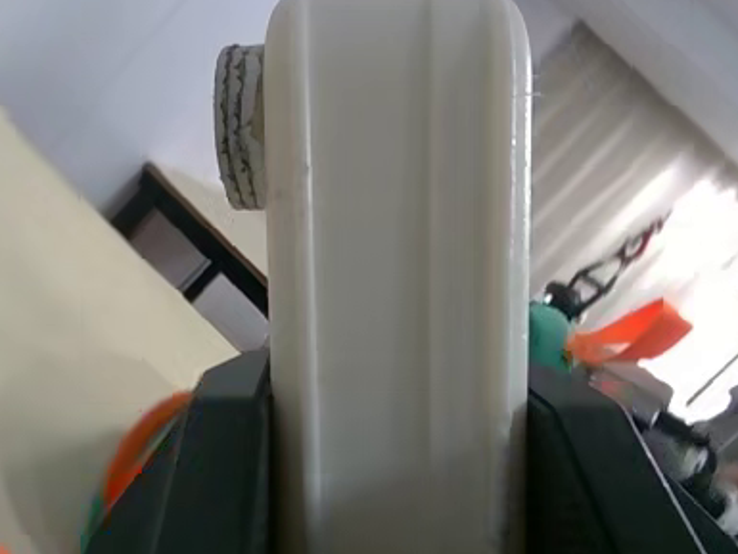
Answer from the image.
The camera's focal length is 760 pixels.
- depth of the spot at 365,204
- ~7.7 centimeters
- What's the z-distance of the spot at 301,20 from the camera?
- ~8.0 centimeters
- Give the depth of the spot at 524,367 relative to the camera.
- ~7.6 centimeters
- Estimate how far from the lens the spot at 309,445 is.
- ~7.3 centimeters
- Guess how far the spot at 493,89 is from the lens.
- ~7.8 centimeters
